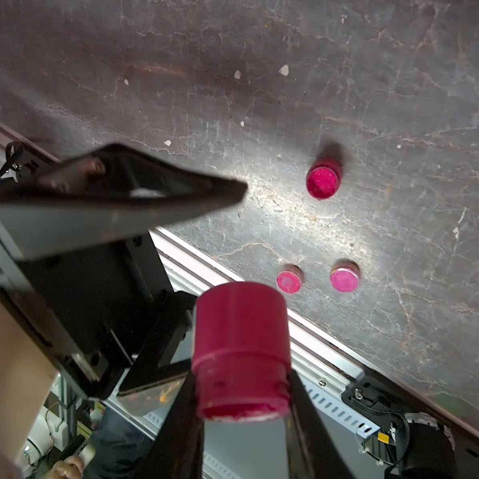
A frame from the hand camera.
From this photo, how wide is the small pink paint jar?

3.1 cm or so.

